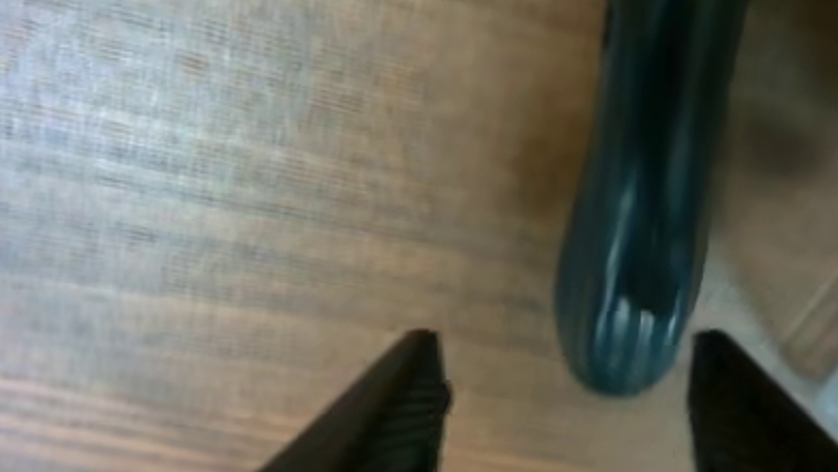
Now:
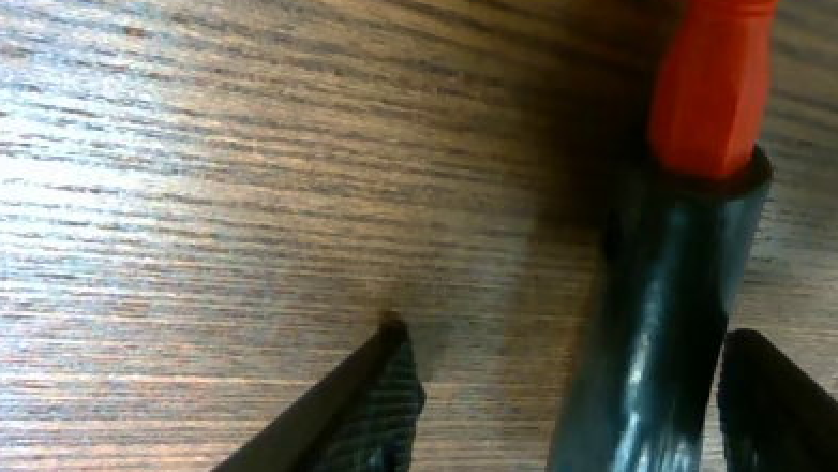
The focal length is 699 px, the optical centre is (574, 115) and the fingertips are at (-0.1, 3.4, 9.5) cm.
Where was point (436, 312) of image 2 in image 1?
[450, 109]
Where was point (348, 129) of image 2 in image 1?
out of view
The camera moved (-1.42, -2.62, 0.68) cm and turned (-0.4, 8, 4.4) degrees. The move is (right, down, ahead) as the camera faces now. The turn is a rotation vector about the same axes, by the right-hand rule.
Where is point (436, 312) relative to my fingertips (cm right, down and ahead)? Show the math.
Same point in image 1: (450, 109)
Lens distortion: small
Corrected for the turn = (450, 109) rotated by (0.4, -8, -4.4) degrees = (346, 118)
Shift in y = 118 − 312 = -194 px
Pixels from centre = 118 − 115 = 3 px
Depth = (focal length × move down − pixels from centre × move ahead) / shift = (699 × (-2.62) − 3 × 0.68) / (-194) = (-1831.38 − 2.04) / (-194) = -1833.42 / (-194) = 9.5 cm
Right of the camera = (x − centre x) × depth / focal length = (436 − 574) × 9.5 / 699 = -1.9 cm
Down from the camera = (y − centre y) × depth / focal length = (312 − 115) × 9.5 / 699 = 2.7 cm
Offset = (right, down, depth) − fingertips = (-1.9, 2.7, 9.5) − (-0.1, 3.4, 9.5) = (-1.8, -0.7, 0.0) cm
Between the fingers? yes
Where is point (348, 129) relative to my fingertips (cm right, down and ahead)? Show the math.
Same point in image 1: out of view, so can't triangulate
Estimated depth ≈ 7.8 cm
Right of the camera = (x − centre x) × depth / focal length = (348 − 574) × 7.8 / 699 = -2.5 cm
Down from the camera = (y − centre y) × depth / focal length = (129 − 115) × 7.8 / 699 = 0.2 cm
Offset = (right, down, depth) − fingertips = (-2.5, 0.2, 7.8) − (-0.1, 3.4, 9.5) = (-2.4, -3.2, -1.7) cm
Between the fingers? no
